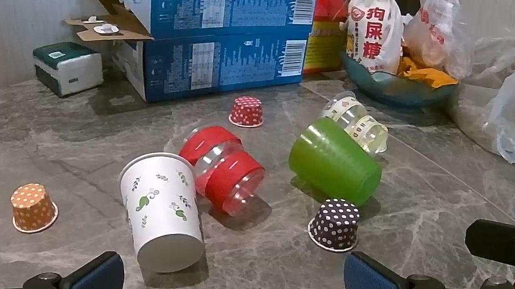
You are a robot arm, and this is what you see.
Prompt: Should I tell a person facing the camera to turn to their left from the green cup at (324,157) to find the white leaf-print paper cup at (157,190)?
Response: no

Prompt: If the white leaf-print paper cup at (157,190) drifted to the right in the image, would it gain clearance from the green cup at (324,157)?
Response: no

